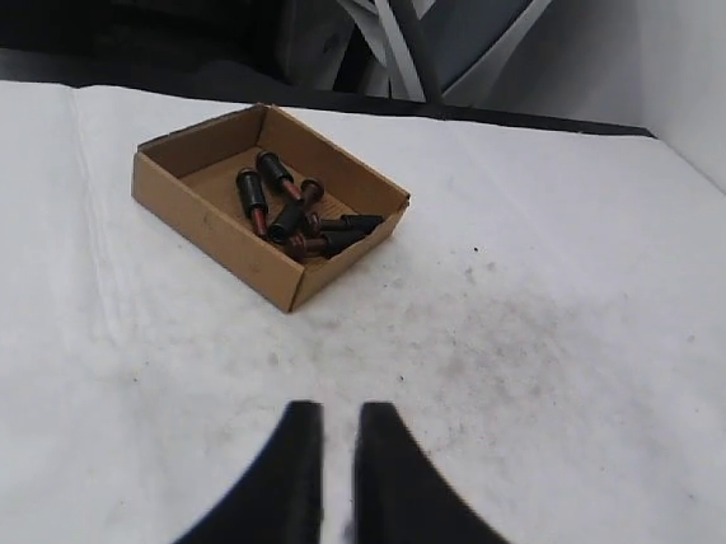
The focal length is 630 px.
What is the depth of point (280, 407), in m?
0.355
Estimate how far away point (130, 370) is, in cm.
34.3
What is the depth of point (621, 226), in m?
0.653
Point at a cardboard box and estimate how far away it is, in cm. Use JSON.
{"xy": [186, 170], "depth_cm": 48.2}
